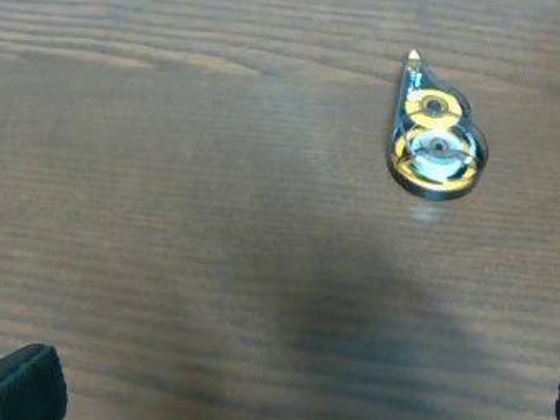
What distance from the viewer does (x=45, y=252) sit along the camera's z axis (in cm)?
23.9

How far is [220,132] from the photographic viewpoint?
0.909 feet

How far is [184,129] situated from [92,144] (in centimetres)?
4.6

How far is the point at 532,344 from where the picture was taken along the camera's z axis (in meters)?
0.211

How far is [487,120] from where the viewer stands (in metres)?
0.280

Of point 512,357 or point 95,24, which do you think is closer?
point 512,357

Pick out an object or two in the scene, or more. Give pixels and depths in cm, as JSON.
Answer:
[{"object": "yellow correction-tape dispenser", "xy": [435, 150], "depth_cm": 25.3}]

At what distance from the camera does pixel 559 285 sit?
226 millimetres

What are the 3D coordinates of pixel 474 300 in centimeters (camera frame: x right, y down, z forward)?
(8.1, 3.8, 22.3)

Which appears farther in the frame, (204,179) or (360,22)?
(360,22)

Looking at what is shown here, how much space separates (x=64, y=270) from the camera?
0.234 m

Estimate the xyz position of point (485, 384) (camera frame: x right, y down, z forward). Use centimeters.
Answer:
(7.8, 6.6, 20.3)

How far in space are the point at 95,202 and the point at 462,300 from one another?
0.168 metres

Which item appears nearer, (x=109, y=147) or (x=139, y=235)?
(x=139, y=235)

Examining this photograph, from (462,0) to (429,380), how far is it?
251 millimetres

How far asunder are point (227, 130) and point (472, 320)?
14.8 centimetres

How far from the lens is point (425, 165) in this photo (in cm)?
25.0

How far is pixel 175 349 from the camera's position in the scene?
214mm
